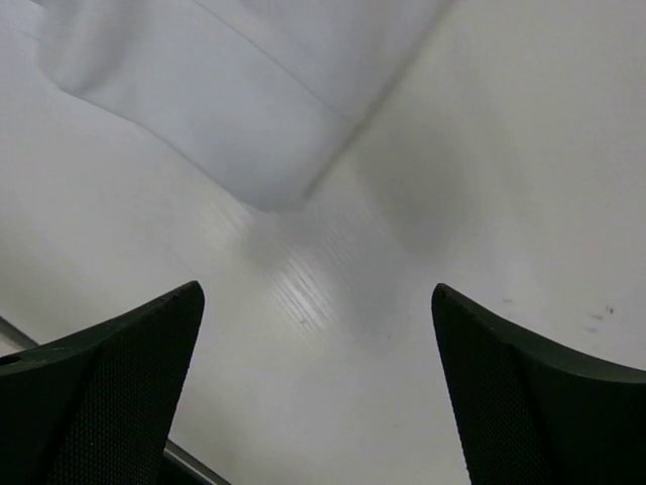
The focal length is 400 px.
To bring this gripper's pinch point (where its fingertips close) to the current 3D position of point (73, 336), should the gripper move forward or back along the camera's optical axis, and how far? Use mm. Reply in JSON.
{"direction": "back", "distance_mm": 57}

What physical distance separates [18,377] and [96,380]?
0.82 inches

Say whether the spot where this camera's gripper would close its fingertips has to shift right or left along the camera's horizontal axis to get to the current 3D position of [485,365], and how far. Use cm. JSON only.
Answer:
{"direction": "right", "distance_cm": 4.3}

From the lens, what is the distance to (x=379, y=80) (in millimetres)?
218

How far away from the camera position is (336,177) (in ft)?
0.823

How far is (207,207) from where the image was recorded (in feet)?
0.855

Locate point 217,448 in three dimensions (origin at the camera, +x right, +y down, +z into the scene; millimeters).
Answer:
(-116, 210, 397)

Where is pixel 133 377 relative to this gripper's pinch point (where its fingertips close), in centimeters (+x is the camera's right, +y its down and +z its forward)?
(-4.3, 1.5, -5.2)

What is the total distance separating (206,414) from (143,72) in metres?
0.299

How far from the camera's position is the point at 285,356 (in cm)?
33.3

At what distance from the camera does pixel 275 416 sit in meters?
0.373

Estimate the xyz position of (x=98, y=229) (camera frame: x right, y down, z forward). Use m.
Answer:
(-0.159, -0.007, 0.267)

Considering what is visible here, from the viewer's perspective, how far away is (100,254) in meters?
0.277

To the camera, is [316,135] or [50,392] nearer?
[50,392]

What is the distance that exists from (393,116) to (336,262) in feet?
0.355

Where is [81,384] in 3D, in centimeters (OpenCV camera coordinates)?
(-5.0, 2.9, 7.7)

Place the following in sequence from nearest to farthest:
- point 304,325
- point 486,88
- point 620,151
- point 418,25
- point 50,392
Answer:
point 50,392
point 418,25
point 486,88
point 620,151
point 304,325

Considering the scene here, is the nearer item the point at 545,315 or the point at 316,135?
the point at 316,135

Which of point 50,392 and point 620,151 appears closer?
point 50,392

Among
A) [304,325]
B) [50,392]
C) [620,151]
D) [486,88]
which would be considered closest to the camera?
[50,392]

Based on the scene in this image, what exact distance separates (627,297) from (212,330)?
0.330 meters

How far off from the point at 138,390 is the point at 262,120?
0.166 metres

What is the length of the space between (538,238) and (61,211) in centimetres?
32.8

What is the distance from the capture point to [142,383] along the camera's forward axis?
0.102 metres

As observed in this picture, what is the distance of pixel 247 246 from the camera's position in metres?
0.277

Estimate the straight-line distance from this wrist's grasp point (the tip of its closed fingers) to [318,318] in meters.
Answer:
0.169

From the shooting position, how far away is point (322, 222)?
0.269 m
